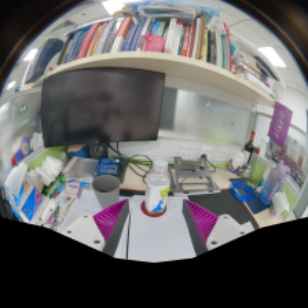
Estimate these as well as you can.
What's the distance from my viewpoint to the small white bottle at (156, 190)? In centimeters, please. The camera is 30.9 centimeters from the small white bottle at (156, 190).
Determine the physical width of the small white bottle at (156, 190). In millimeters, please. About 63 millimeters.
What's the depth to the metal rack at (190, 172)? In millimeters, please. 539 millimeters.
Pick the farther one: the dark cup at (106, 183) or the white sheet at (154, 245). The dark cup.
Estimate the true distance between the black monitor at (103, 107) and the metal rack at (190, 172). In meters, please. 0.472 meters
